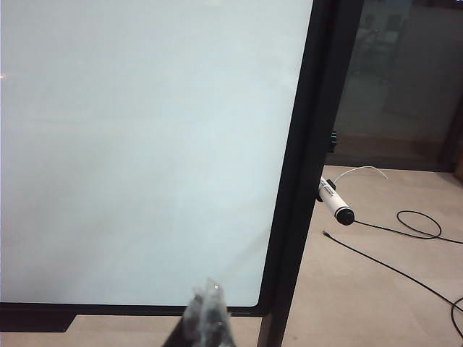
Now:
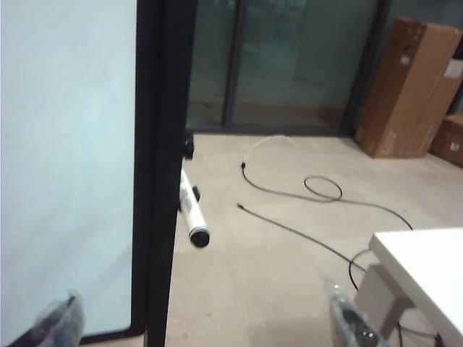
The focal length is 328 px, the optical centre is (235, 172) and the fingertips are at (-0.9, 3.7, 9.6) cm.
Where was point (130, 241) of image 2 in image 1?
[269, 223]
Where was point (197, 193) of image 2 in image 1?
[332, 185]
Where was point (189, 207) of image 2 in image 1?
[331, 192]
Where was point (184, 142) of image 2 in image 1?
[330, 136]
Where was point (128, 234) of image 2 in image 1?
[267, 217]
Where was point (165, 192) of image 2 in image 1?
[308, 180]
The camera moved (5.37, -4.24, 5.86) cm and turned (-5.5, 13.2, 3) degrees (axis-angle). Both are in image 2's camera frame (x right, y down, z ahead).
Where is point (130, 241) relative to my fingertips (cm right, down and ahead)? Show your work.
Same point in image 1: (269, 223)
Lens distortion: small
Corrected for the turn = (269, 223) rotated by (5.5, -13.2, -3) degrees = (195, 191)
Shift in x = 195 - 130 = 65 px
Pixels from centre = 195 - 235 = -40 px
Depth = (focal length × move right - pixels from centre × move ahead) / shift = (328 × 5.37 - (-40) × 5.86) / 65 = (1761.36 - (-234.4)) / 65 = 1995.76 / 65 = 30.7 cm
Right of the camera = (x - centre x) × depth / focal length = (130 - 235) × 30.7 / 328 = -9.8 cm
Down from the camera = (y - centre y) × depth / focal length = (241 - 172) × 30.7 / 328 = 6.5 cm
From the fingertips = (right, down, depth) - fingertips = (-9.8, 6.5, 30.7) - (-0.9, 3.7, 9.6) = (-8.9, 2.8, 21.1) cm
Between the fingers? no
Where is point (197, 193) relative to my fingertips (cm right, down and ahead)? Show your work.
Same point in image 1: (332, 185)
Lens distortion: small
Corrected for the turn = (332, 185) rotated by (5.5, -13.2, -3) degrees = (254, 151)
Shift in x = 254 - 197 = 57 px
Pixels from centre = 254 - 235 = 19 px
Depth = (focal length × move right - pixels from centre × move ahead) / shift = (328 × 5.37 - 19 × 5.86) / 57 = (1761.36 - 111.34) / 57 = 1650.02 / 57 = 28.9 cm
Right of the camera = (x - centre x) × depth / focal length = (197 - 235) × 28.9 / 328 = -3.3 cm
Down from the camera = (y - centre y) × depth / focal length = (193 - 172) × 28.9 / 328 = 1.9 cm
From the fingertips = (right, down, depth) - fingertips = (-3.3, 1.9, 28.9) - (-0.9, 3.7, 9.6) = (-2.4, -1.8, 19.3) cm
Between the fingers? no
